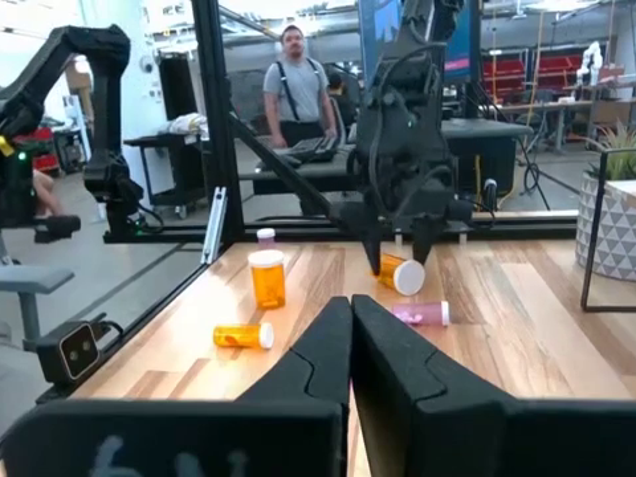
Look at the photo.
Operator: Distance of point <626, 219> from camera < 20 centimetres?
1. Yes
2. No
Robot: 2. No
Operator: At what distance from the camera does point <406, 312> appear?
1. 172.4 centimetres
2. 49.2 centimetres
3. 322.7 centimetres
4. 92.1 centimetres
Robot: 2. 49.2 centimetres
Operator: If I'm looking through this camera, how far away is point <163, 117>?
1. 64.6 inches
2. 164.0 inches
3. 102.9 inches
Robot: 2. 164.0 inches
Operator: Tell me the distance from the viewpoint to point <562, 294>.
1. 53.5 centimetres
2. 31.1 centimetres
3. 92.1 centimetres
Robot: 1. 53.5 centimetres
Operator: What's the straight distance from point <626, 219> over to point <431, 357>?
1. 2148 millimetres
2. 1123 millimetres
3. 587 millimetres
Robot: 3. 587 millimetres
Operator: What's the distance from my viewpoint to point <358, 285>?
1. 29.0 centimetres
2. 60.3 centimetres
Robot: 2. 60.3 centimetres
